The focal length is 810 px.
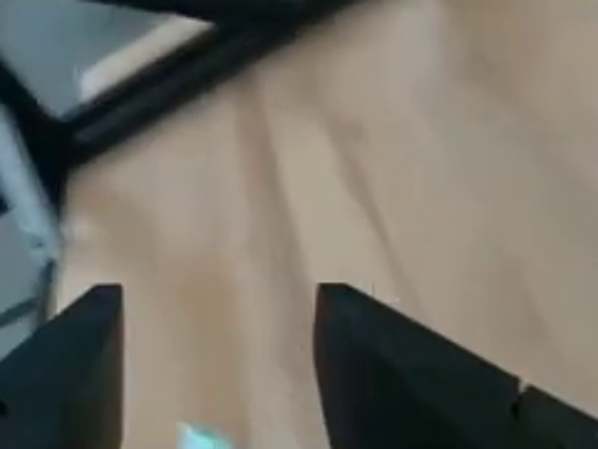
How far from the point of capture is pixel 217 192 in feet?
1.764

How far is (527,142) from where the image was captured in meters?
0.434

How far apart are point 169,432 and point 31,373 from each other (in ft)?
1.149

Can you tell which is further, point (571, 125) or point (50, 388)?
point (571, 125)

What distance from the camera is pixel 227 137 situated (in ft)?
1.895

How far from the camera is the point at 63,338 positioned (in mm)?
84

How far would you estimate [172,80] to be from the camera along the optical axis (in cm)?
64.3

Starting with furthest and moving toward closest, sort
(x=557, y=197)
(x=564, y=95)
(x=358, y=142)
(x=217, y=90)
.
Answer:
(x=217, y=90), (x=358, y=142), (x=564, y=95), (x=557, y=197)

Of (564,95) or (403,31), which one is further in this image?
(403,31)

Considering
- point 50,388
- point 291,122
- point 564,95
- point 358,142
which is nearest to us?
point 50,388

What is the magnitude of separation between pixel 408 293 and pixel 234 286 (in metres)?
0.107

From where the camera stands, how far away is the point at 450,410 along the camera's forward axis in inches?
2.93

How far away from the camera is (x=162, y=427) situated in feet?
1.364

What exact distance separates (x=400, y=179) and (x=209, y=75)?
23.7 cm

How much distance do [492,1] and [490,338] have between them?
256 mm

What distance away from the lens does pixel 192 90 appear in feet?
2.106

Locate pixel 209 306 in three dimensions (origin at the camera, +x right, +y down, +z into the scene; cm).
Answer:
(-5.3, 4.6, 46.1)

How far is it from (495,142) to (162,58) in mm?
329

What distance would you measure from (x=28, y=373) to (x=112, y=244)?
493 mm

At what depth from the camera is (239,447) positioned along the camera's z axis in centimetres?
38.5

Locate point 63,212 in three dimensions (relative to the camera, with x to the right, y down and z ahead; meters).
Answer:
(-0.190, -0.010, 0.626)

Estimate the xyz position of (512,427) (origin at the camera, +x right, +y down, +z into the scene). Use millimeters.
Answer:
(17, 17, 72)

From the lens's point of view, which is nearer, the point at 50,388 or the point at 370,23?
the point at 50,388
